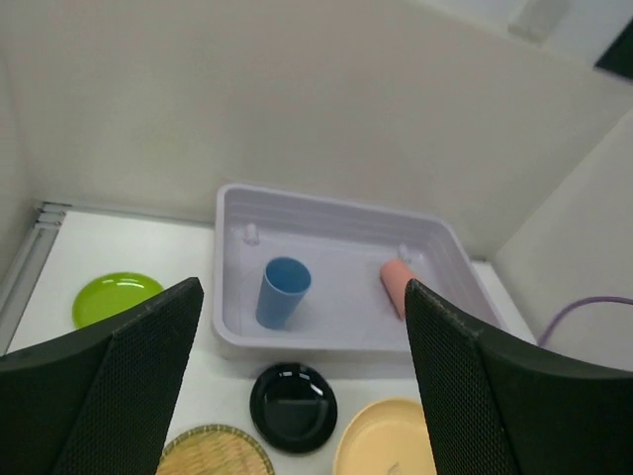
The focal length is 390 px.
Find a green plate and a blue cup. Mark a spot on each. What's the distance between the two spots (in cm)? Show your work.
Green plate: pixel (111, 294), depth ≈ 68.0 cm
Blue cup: pixel (287, 281), depth ≈ 72.7 cm
Gap in the image plane ≈ 30.8 cm
Depth gap = 72.7 − 68.0 = 4.7 cm
Straight-line distance = √(gap in the image plane² + depth gap²) = √(30.8² + 4.7²) = 31.2 cm
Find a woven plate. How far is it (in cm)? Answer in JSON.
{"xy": [219, 449], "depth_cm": 55.9}
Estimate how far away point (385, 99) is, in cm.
75.7
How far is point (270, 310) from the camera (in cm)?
69.6
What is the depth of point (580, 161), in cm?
94.9
